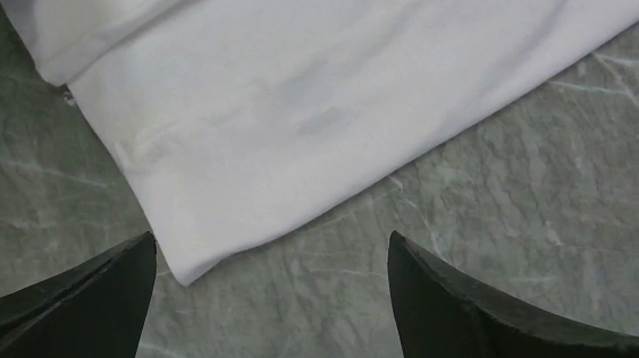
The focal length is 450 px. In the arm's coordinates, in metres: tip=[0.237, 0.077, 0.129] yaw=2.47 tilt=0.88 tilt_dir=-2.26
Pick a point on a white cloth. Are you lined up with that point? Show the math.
White cloth: pixel (287, 74)
Going straight down, the gripper lands at: (273, 222)
Gap right in the picture ≈ 0.008 m
Gap up in the picture ≈ 0.089 m
Picture right, in the arm's axes = (cos(yaw), sin(yaw)) = (cos(2.47), sin(2.47)) = (-0.783, 0.622)
Picture up, in the arm's axes = (-sin(yaw), cos(yaw)) = (-0.622, -0.783)
Move = gap right * picture right + gap up * picture up = 0.008 * (-0.783, 0.622) + 0.089 * (-0.622, -0.783) = (-0.062, -0.065) m
New position = tip + move = (0.237, 0.077) + (-0.062, -0.065) = (0.175, 0.012) m
Distance to move = sqrt((-0.062)^2 + (-0.065)^2) = 0.090 m
Lined up (within 0.02 m)? 0.090 >= 0.02, so no
